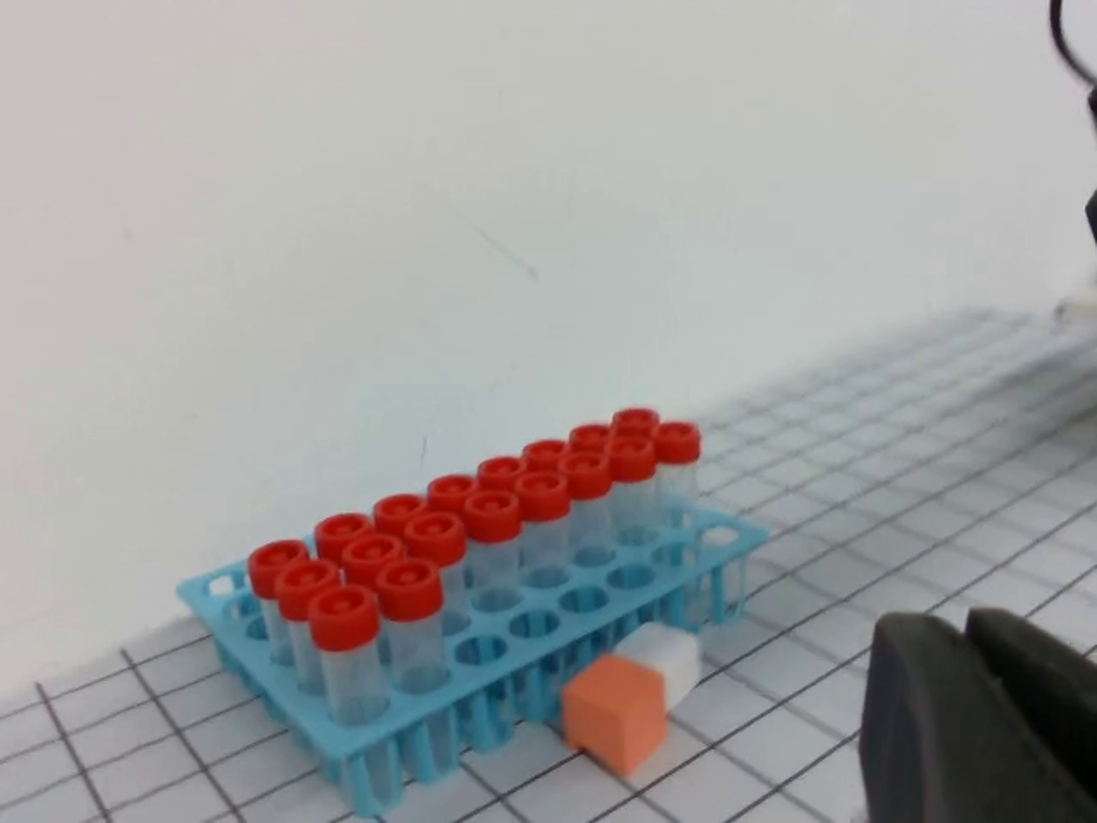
[request] In terms of actual size, which is smaller: the red cap at (345, 616) or the orange cube at (614, 702)?
[reply] The red cap.
[request] Horizontal direction for moving the red cap at (345, 616) to the white cube at (669, 650)? (left/right)
[reply] Right.
[request] Imagine someone sliding the red cap at (345, 616) over to the orange cube at (614, 702). Right or left, in the image?
[reply] Right.
